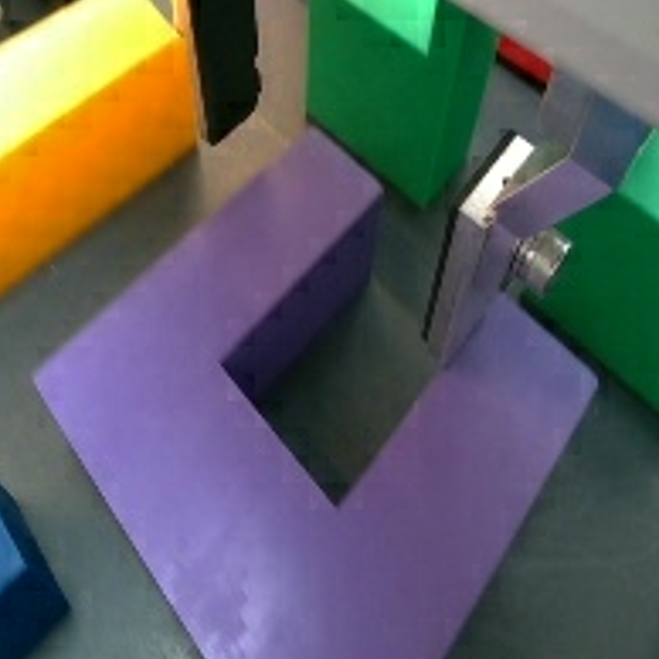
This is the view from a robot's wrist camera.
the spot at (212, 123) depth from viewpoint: 176 mm
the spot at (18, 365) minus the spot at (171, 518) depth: 46 mm
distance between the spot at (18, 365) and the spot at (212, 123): 85 mm
